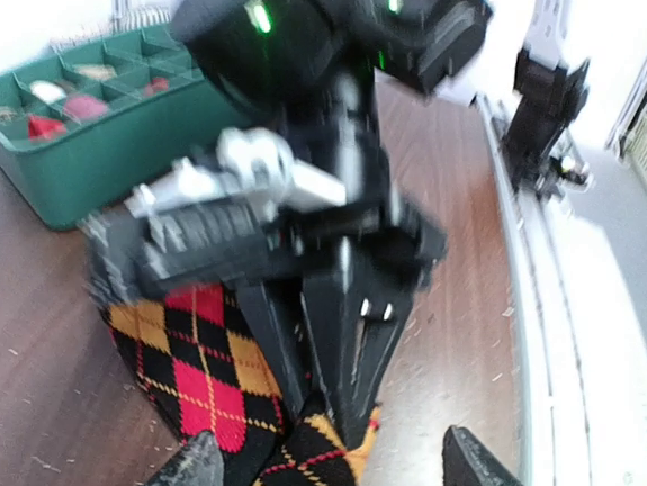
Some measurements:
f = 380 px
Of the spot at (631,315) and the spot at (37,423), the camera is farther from the spot at (631,315).
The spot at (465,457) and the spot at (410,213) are 91 millimeters apart.
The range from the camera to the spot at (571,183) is 410 millimeters.
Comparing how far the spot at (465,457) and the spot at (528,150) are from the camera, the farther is the spot at (528,150).
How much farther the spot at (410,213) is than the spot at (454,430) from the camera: 55 millimeters.
